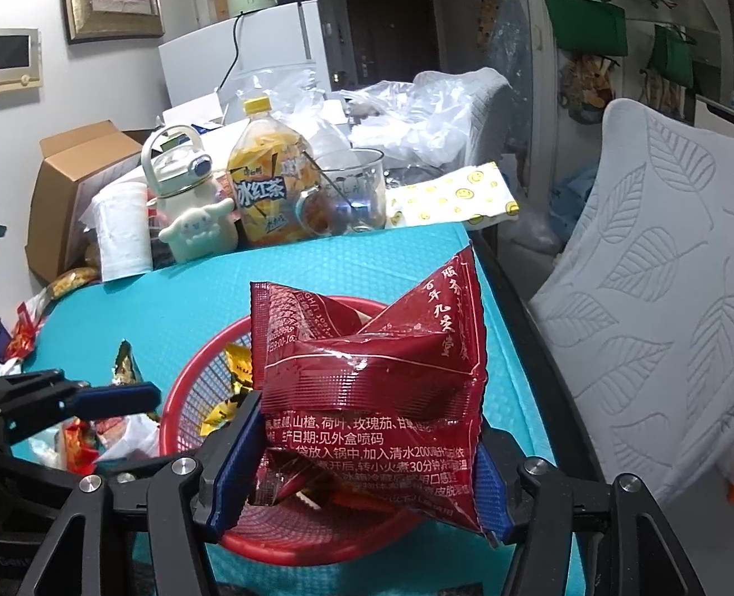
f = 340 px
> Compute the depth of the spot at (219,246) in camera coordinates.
41.0 centimeters
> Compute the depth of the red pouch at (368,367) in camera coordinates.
9.0 centimeters
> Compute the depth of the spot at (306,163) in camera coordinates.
36.0 centimeters
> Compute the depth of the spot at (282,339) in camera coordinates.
11.1 centimeters
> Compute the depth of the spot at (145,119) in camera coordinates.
80.8 centimeters
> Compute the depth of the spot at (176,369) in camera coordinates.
27.9 centimeters
